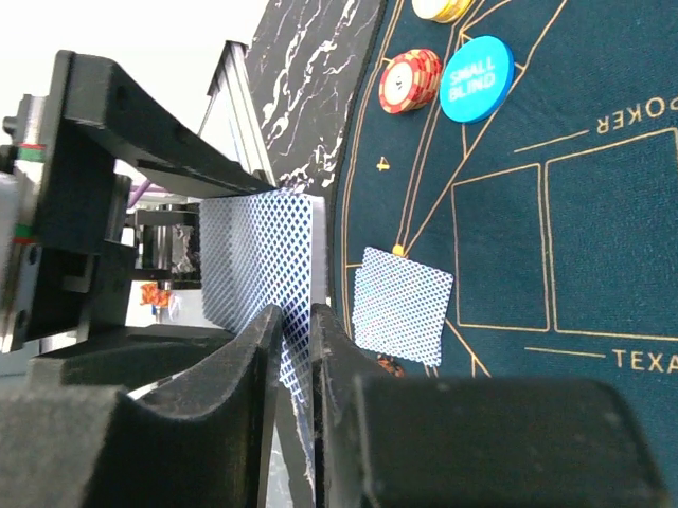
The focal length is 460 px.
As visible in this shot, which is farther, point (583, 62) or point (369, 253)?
point (369, 253)

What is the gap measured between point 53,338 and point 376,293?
8.88 inches

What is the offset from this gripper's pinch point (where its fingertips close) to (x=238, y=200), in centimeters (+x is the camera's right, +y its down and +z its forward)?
(-3.0, -4.3, 5.7)

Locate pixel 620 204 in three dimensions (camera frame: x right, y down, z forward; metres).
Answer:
(0.127, -0.022, 0.212)

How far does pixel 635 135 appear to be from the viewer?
20.7 centimetres

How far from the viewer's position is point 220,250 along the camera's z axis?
0.219 meters

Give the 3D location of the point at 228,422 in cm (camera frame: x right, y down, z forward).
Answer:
(-1.5, 2.3, 6.3)

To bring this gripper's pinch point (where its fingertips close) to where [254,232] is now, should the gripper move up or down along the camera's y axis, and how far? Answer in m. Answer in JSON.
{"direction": "up", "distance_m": 0.028}

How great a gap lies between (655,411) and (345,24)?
1.197ft

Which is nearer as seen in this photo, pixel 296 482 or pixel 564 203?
pixel 564 203

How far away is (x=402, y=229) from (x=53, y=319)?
22.9 cm

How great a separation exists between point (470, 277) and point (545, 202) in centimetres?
6.2

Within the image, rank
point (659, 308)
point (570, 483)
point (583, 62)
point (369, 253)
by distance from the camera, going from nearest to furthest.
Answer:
1. point (570, 483)
2. point (659, 308)
3. point (583, 62)
4. point (369, 253)

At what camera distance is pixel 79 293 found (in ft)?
0.592

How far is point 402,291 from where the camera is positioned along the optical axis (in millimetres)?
327

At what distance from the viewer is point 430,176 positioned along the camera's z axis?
1.016 ft

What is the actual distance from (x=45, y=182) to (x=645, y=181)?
9.12 inches

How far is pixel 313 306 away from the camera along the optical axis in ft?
0.480

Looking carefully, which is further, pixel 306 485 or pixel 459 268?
pixel 306 485

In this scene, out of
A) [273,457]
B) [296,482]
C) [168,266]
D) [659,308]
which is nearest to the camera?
[659,308]

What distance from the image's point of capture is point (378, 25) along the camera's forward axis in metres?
0.363

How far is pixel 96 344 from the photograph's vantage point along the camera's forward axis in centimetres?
15.7

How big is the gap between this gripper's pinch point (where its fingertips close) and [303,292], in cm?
2.1

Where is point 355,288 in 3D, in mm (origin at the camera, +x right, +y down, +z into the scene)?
(13, 28, 371)

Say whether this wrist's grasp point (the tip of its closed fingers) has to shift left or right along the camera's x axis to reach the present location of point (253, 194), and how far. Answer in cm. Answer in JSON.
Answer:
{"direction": "left", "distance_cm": 2.4}

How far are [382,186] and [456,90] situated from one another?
90 mm

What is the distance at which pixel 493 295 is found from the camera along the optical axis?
0.267 m
